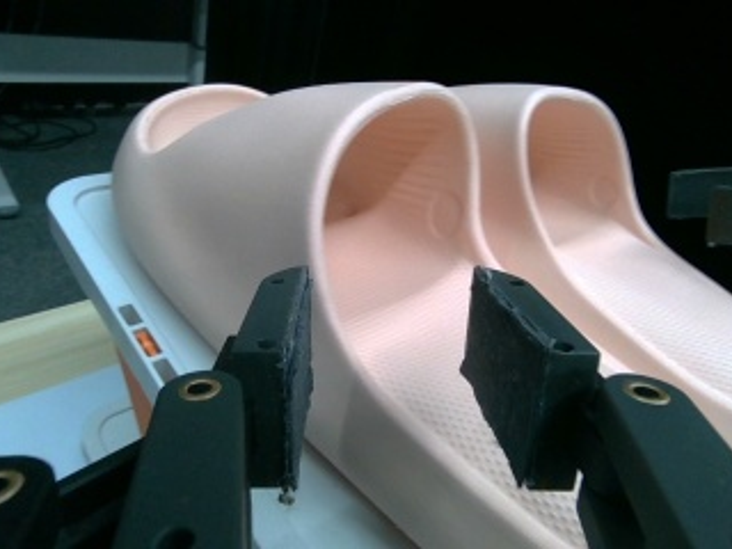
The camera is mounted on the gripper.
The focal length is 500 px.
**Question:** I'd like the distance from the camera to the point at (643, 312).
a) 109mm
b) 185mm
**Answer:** b) 185mm

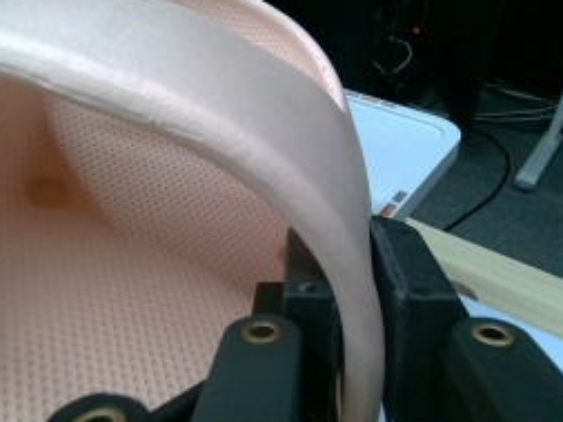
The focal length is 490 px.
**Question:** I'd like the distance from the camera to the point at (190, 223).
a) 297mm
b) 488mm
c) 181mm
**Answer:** c) 181mm

